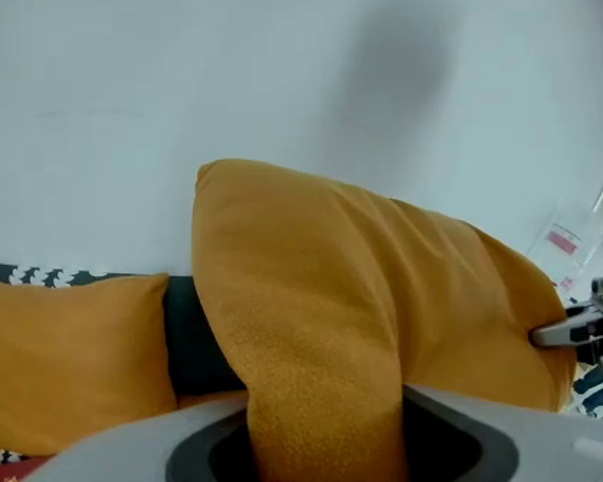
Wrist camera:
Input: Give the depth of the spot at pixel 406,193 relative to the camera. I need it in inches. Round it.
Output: 19
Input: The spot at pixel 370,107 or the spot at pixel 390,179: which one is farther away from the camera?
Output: spot at pixel 390,179
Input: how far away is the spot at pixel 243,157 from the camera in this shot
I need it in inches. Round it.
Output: 15
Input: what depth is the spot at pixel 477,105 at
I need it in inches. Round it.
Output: 16
